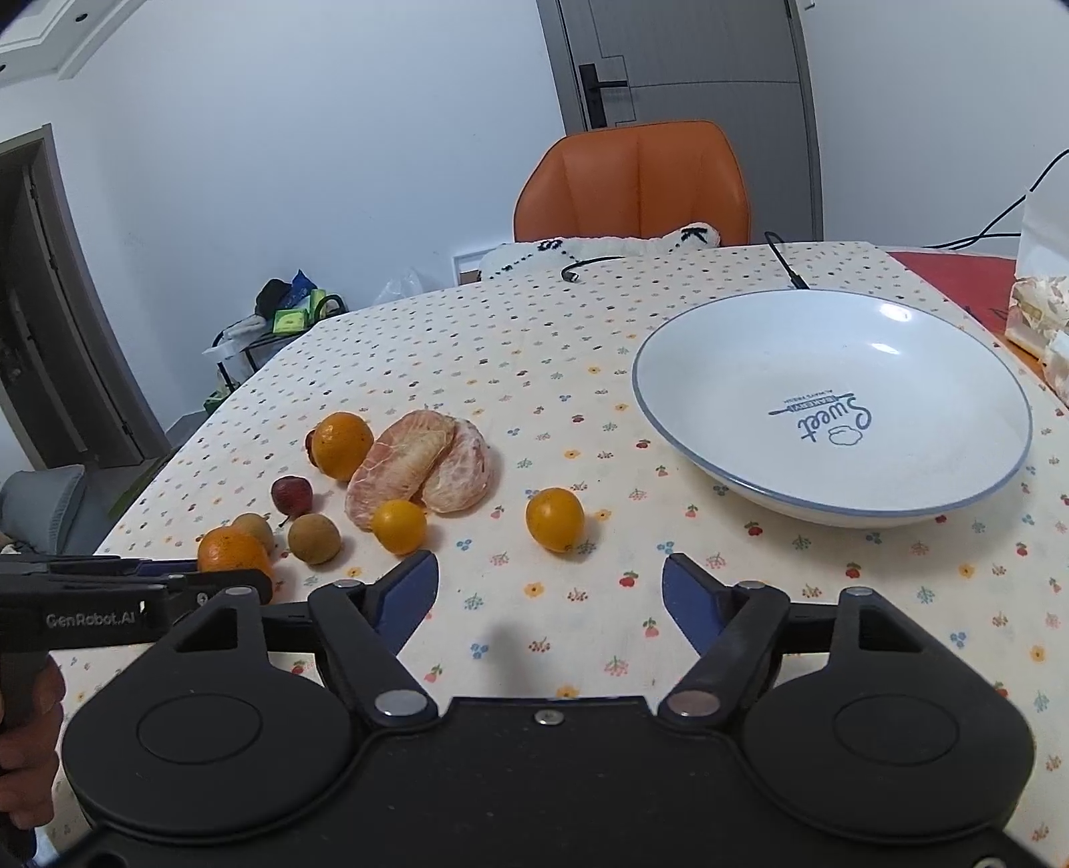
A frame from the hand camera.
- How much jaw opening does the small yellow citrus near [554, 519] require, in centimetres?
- 2.4 cm
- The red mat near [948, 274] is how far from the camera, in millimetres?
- 383 mm
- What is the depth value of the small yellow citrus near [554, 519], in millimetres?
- 199 mm
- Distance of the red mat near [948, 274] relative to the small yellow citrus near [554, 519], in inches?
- 20.0 in
